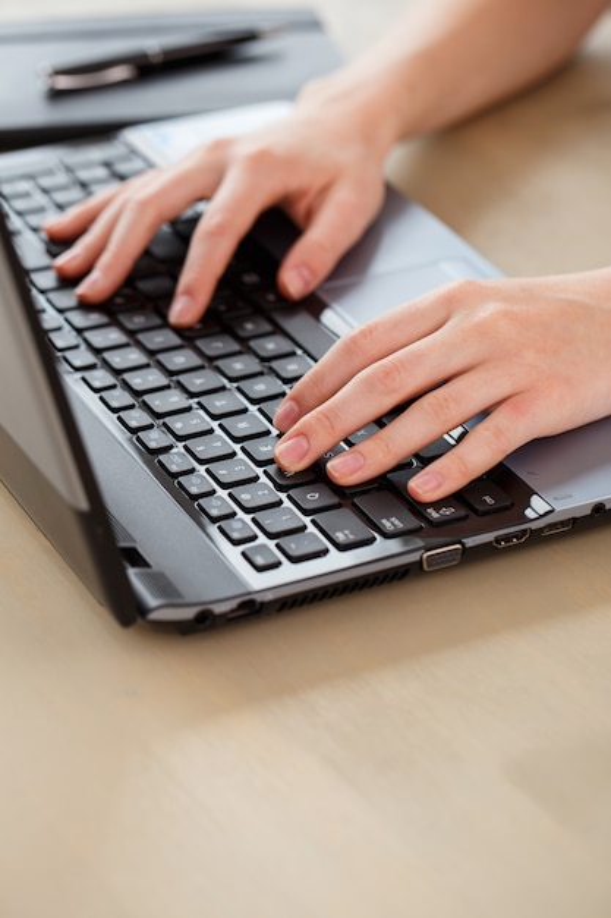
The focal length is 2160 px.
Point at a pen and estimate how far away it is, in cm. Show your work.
Pixel: (147, 59)
Edges: (44, 85), (279, 30)
Size in the image = sqrt((279 - 44)^2 + (85 - 30)^2) = 241 px
Physical size: about 12.4 cm
Distance = focal length * physical size / size in the image = 2160 * 12.4 / 241 = 111.1 cm
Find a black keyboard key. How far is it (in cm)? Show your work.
Pixel: (387, 513)
Edges: (358, 497), (416, 530)
Size in the image = sqrt((416 - 358)^2 + (530 - 497)^2) = 67 px
Physical size: about 2.4 cm
Distance = focal length * physical size / size in the image = 2160 * 2.4 / 67 = 77.4 cm
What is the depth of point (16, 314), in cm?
67.8
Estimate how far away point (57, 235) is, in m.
0.97
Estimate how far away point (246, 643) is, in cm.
75.5
